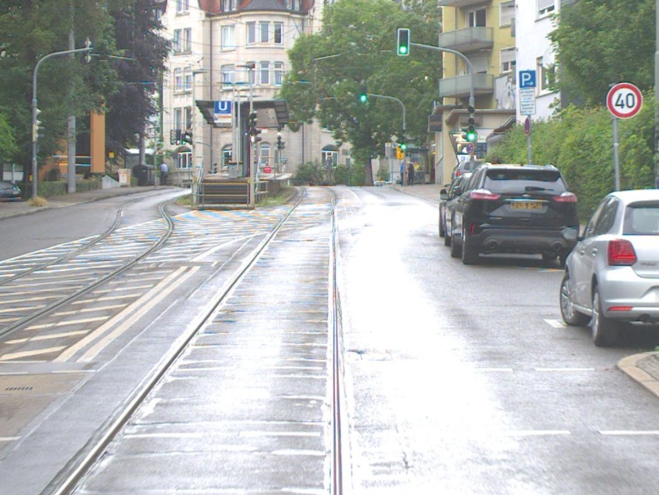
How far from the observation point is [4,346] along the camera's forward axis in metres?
22.3

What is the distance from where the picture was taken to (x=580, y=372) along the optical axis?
1871 centimetres

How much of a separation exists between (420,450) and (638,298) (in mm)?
6752

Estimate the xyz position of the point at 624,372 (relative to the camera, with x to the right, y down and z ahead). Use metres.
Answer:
(2.51, 1.05, 18.69)

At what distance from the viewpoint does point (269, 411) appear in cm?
1576

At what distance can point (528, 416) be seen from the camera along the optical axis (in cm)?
1554

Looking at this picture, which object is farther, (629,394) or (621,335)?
(621,335)

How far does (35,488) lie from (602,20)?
54942 mm

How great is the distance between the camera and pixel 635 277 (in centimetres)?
2004

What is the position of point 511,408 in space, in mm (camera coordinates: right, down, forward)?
(1323, 1161, 15992)

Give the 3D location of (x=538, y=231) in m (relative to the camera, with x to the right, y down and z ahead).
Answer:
(3.42, -0.26, 36.01)

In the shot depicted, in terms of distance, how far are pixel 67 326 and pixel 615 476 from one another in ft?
45.6

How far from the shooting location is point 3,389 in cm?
1780

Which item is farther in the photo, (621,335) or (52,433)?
(621,335)

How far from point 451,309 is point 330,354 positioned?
7.04 m

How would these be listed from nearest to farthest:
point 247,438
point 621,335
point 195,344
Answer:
point 247,438 → point 621,335 → point 195,344

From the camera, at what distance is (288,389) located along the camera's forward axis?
1759 cm

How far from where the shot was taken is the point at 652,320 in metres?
19.7

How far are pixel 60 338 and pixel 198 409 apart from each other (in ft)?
24.9

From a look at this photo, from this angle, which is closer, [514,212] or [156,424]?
[156,424]

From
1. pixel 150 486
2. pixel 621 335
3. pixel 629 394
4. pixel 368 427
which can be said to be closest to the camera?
pixel 150 486

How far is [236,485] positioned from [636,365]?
8.14m

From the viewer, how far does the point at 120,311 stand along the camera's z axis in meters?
27.5
